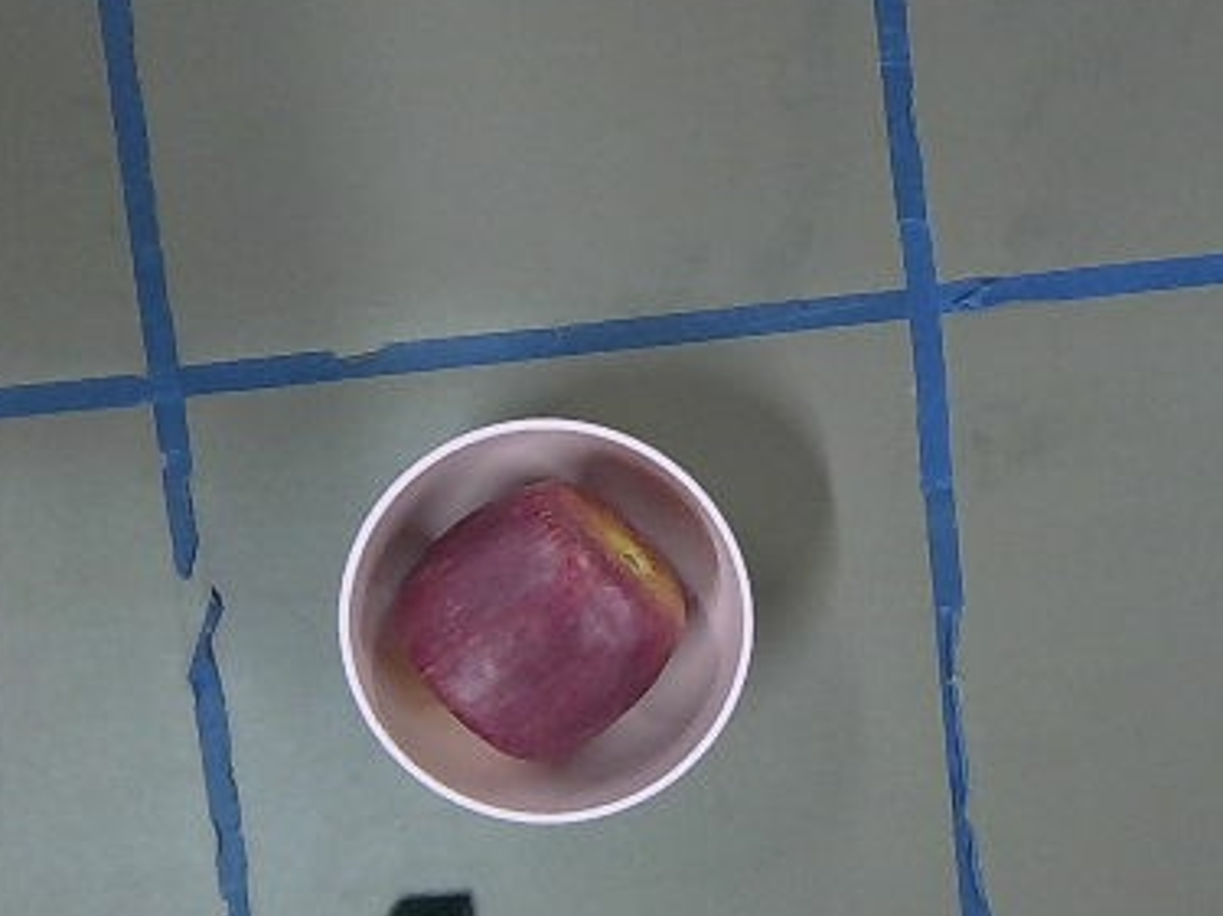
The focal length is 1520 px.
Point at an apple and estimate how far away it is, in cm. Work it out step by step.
Pixel: (539, 614)
Edges: (448, 709), (630, 526)
Size in pixels = sqrt((630 - 448)^2 + (709 - 526)^2) = 258 px
Physical size ≈ 7.8 cm
Distance = focal length * physical size / size in pixels = 1520 * 7.8 / 258 = 46.0 cm
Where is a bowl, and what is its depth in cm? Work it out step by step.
Pixel: (657, 744)
Edges: (340, 620), (751, 620)
Size in pixels = 751 - 340 = 411 px
Physical size ≈ 12.5 cm
Distance = focal length * physical size / size in pixels = 1520 * 12.5 / 411 = 46.2 cm
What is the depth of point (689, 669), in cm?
48.9
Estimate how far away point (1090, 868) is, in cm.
51.2
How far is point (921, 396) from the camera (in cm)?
49.7
